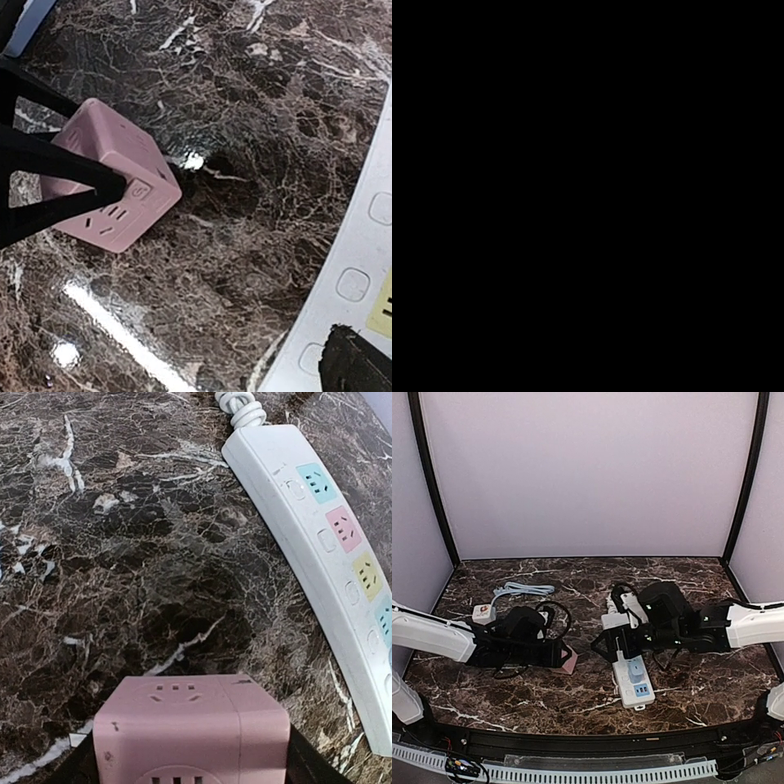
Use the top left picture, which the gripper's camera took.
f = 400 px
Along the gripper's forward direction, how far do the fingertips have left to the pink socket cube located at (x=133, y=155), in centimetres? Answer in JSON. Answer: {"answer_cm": 13.1}
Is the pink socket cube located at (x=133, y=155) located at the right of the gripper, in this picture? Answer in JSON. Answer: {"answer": false}
